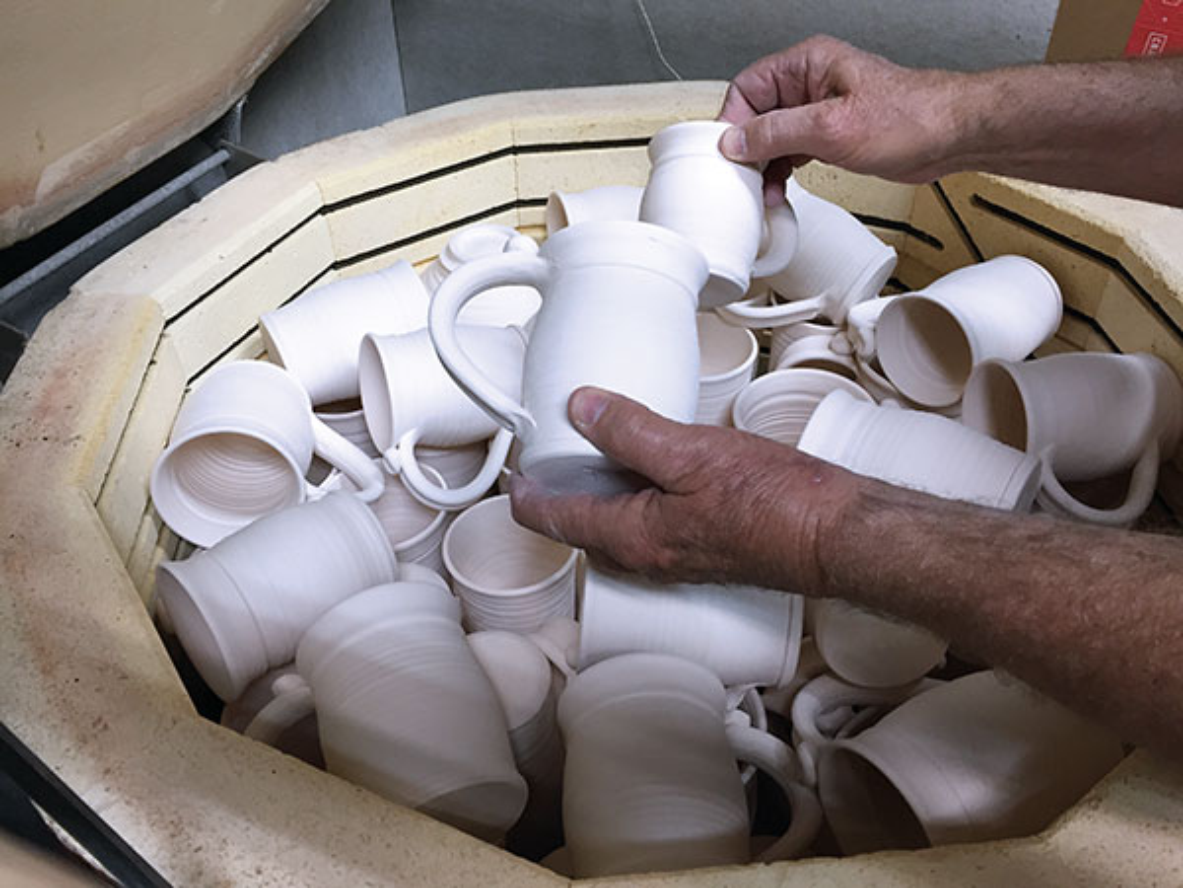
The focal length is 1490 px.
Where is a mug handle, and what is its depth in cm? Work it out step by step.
Location: (450, 342)
Edges: (482, 407), (486, 257)
Span in the image = sqrt((486 - 482)**2 + (407 - 257)**2) = 150 px
Real span ~ 7.4 cm
Depth = focal length * real span / span in the image = 1490 * 7.4 / 150 = 73.5 cm
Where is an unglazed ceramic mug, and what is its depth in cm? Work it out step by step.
Location: (961, 768)
Edges: (823, 796), (1111, 737)
Span in the image = sqrt((1111 - 823)**2 + (796 - 737)**2) = 294 px
Real span ~ 14.1 cm
Depth = focal length * real span / span in the image = 1490 * 14.1 / 294 = 71.5 cm
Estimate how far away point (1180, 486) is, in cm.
91.8
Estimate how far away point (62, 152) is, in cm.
94.6
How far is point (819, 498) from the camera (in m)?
0.695
